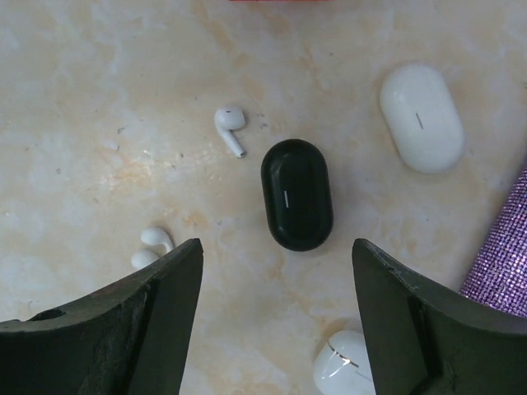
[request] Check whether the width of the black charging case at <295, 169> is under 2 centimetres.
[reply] No
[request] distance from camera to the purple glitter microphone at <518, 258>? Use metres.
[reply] 0.203
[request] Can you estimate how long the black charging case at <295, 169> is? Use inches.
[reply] 2.6
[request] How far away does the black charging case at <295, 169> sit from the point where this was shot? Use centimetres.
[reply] 20.3
